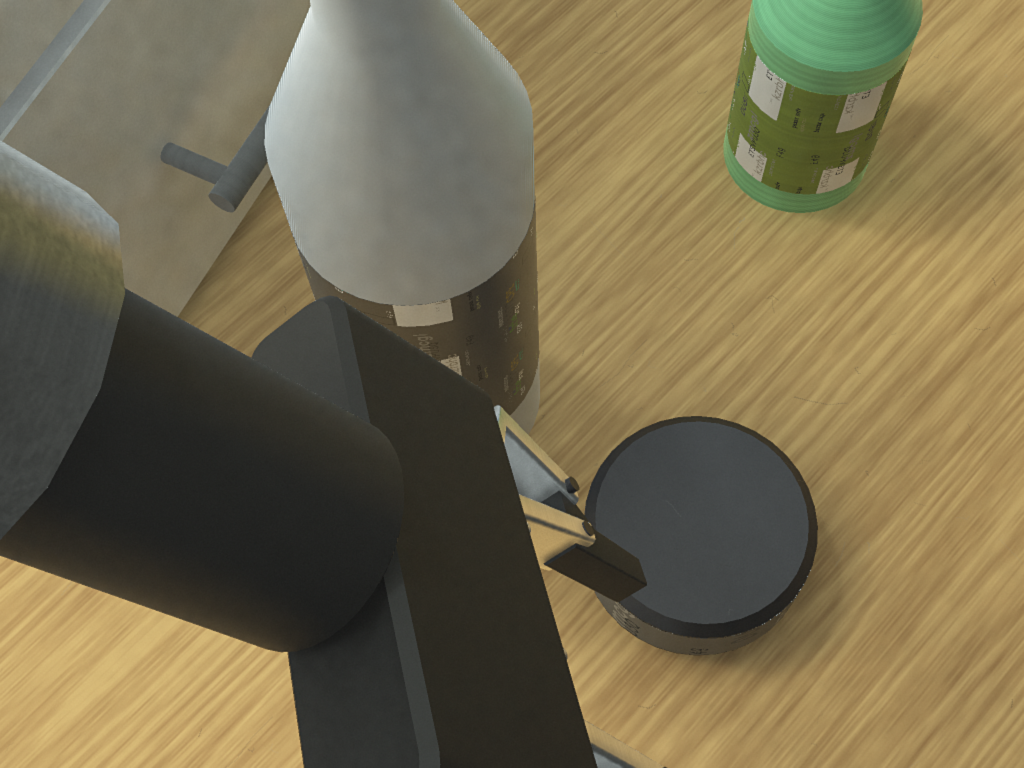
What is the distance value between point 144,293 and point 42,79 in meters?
0.125

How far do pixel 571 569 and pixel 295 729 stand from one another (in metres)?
0.180

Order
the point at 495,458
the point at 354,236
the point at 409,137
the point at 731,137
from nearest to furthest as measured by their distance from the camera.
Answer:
the point at 495,458, the point at 409,137, the point at 354,236, the point at 731,137

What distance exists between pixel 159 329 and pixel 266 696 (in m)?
0.308

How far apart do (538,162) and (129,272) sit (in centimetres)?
18.7

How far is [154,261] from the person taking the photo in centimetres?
52.1

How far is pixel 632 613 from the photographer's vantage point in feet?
1.561

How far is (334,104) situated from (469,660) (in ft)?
0.497

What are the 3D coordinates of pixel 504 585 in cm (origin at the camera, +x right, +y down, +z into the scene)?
(-0.2, 4.3, 28.6)

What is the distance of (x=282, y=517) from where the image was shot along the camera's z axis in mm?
231

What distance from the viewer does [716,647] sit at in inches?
19.10

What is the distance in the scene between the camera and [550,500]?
1.201ft

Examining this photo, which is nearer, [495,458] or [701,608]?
[495,458]

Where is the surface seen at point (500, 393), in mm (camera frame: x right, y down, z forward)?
(-4, 3, 475)

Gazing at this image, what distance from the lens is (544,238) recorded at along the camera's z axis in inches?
22.68

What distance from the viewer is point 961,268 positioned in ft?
1.850

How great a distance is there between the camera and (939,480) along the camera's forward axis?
52.5 centimetres

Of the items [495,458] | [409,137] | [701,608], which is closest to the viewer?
[495,458]

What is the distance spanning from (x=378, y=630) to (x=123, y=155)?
0.911 feet

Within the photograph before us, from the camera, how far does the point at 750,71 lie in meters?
0.522

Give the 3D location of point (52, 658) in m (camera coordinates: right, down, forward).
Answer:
(-0.174, 0.104, 0.507)

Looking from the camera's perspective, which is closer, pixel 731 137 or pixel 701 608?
pixel 701 608

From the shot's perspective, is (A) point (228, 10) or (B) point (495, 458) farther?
(A) point (228, 10)
